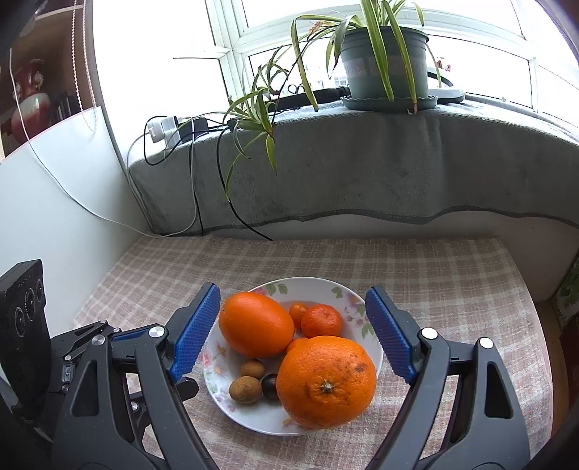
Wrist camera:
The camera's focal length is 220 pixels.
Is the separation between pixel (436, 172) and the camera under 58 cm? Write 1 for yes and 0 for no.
1
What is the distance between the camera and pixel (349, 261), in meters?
0.312 m
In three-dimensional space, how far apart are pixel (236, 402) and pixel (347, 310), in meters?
0.148 m
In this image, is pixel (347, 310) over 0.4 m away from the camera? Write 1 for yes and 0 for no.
0
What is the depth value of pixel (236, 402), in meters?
0.154 m
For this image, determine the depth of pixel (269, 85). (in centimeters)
19.2 cm
